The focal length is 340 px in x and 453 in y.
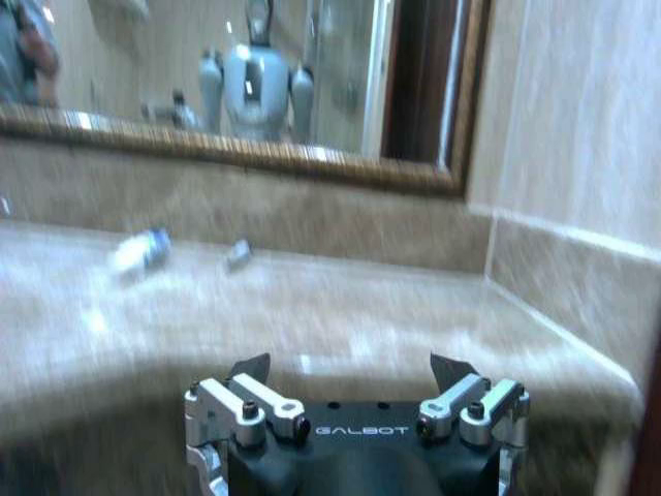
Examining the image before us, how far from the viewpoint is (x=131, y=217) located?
2.258 feet

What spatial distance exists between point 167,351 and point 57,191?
0.481m

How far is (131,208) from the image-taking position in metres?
0.686

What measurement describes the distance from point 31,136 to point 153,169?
8.84 inches

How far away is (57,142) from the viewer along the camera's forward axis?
652mm

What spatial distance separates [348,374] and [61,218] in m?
0.639

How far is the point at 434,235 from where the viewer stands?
76.0 cm

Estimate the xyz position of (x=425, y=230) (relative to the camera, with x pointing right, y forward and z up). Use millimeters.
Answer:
(206, 755, 41)

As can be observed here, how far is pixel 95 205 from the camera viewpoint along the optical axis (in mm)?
676

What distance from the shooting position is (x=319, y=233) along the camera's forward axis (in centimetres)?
71.6

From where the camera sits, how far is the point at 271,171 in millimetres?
698

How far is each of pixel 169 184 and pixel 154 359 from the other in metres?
0.384

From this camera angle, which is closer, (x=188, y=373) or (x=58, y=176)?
(x=188, y=373)

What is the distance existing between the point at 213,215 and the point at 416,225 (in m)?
0.441

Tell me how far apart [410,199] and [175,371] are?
534 millimetres

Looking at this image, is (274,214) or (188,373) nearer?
(188,373)

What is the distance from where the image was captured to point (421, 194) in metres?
0.750

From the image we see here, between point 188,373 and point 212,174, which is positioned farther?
point 212,174

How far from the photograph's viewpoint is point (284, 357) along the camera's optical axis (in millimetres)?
419

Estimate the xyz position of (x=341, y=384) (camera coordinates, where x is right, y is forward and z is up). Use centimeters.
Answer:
(1.0, 42.8, -12.4)

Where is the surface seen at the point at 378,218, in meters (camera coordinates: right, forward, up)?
(0.098, 0.726, 0.059)
